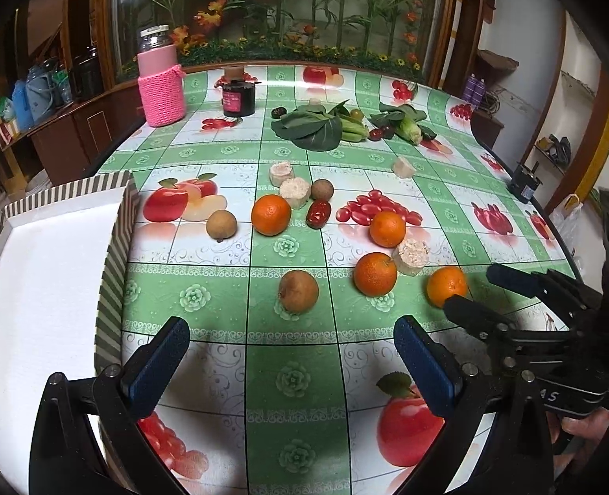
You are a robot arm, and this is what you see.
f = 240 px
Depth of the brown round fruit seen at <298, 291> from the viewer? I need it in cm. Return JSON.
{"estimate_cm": 14.5}

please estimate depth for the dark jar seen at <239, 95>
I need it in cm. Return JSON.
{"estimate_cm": 32.7}

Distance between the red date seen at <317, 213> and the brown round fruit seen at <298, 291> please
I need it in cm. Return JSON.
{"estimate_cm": 7.9}

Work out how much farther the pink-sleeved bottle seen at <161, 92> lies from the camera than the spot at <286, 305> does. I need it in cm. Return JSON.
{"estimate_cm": 13.4}

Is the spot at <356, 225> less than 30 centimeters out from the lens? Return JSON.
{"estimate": true}

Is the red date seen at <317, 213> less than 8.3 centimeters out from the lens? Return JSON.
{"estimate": false}

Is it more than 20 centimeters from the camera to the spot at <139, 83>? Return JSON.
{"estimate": true}

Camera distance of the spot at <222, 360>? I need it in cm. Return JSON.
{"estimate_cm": 13.1}

